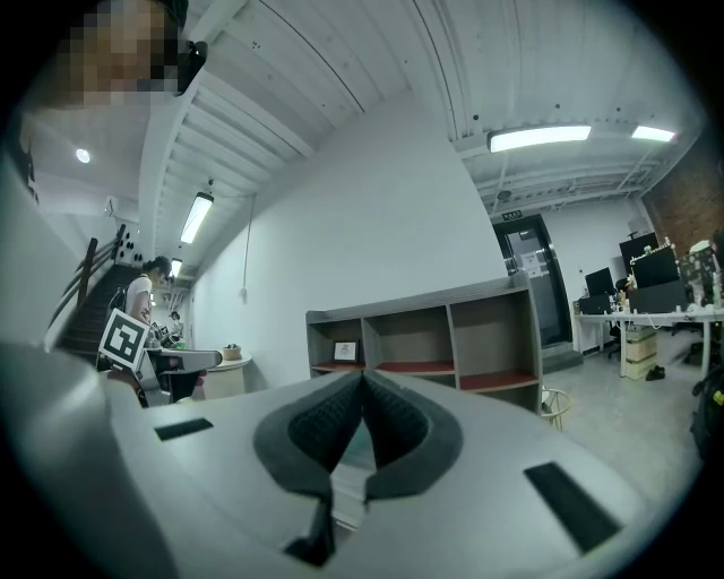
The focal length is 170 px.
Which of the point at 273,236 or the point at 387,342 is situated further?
the point at 273,236

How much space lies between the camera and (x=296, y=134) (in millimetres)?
1008

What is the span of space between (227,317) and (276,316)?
3.371 feet

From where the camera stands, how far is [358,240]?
853 millimetres

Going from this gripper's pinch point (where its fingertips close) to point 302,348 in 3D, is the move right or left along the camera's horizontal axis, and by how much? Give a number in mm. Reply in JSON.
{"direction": "left", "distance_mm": 350}

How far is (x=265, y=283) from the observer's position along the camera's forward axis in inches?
49.36

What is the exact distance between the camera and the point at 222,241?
207.1 cm

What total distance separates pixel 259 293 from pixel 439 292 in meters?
1.320

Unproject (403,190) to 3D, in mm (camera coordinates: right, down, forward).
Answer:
(202, -474, 761)

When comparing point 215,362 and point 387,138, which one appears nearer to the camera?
point 215,362

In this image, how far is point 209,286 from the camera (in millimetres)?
2138

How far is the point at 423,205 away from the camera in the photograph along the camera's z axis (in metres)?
0.703

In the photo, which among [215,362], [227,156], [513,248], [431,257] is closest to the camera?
[215,362]

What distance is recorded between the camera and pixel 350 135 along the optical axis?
1028mm

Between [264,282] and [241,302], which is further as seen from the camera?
[241,302]

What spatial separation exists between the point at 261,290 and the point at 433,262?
4.165ft

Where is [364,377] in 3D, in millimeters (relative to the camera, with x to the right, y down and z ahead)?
(2, 57, 100)

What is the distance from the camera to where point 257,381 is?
1.194 meters

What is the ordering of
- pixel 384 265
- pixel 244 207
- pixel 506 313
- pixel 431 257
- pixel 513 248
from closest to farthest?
pixel 506 313 → pixel 431 257 → pixel 384 265 → pixel 244 207 → pixel 513 248

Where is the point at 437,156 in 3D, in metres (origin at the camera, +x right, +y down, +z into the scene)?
(0.377, -0.654, 0.692)

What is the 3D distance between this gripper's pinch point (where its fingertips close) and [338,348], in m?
0.738

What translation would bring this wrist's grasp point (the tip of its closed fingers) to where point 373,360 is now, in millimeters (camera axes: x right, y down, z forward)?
(52, 230, 520)

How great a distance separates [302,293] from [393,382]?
3.277ft

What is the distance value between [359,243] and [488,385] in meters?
0.786

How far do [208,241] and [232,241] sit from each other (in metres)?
1.092

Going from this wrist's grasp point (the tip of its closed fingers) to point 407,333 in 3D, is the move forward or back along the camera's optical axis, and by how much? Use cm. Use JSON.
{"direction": "forward", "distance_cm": 54.9}

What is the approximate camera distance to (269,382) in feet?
3.619
